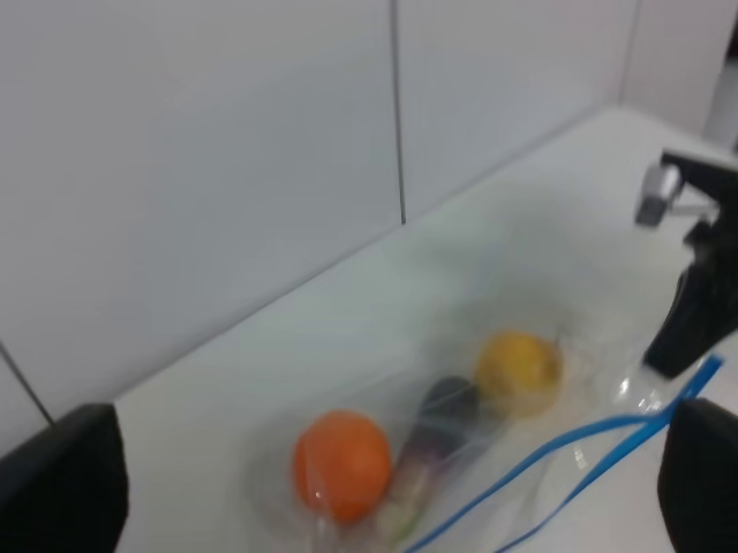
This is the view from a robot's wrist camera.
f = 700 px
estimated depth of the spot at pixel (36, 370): 623 millimetres
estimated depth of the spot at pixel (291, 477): 607 millimetres
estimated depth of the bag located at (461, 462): 584 millimetres
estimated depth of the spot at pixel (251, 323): 754 millimetres
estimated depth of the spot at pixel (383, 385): 667 millimetres
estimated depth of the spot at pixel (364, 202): 762 millimetres
